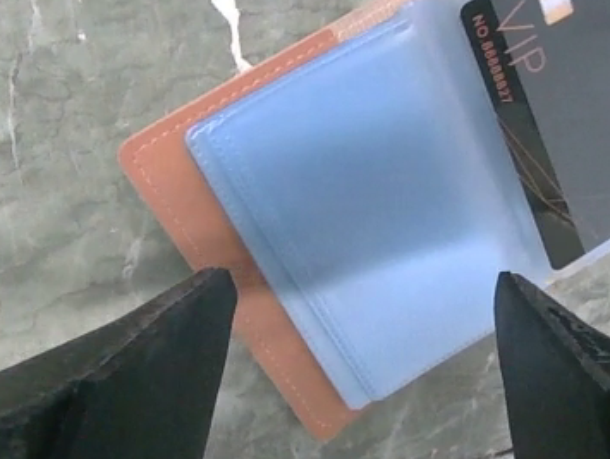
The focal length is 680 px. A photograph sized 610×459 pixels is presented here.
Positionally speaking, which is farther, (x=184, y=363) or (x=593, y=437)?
(x=184, y=363)

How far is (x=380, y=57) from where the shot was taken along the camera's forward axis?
160 millimetres

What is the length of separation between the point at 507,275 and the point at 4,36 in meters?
0.12

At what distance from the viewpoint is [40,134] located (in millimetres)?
158

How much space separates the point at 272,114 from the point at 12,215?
64mm

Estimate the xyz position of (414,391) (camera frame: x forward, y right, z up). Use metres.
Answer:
(0.212, 0.035, -0.051)

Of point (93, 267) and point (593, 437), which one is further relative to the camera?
point (93, 267)

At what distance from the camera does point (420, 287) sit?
188 mm

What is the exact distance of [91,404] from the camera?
8.8 centimetres

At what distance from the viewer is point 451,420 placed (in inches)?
8.64

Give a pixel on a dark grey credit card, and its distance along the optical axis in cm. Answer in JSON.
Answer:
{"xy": [588, 81], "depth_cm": 17.5}

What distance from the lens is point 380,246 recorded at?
0.590ft

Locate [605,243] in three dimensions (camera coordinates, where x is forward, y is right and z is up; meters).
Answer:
(0.199, 0.093, -0.004)

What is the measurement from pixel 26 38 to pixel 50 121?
0.02 metres

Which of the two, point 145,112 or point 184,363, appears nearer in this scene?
point 184,363

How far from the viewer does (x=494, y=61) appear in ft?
0.55

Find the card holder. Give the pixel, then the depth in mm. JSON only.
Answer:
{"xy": [322, 184], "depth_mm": 169}

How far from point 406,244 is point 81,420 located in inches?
4.42

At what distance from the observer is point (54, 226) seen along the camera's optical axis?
6.51 inches
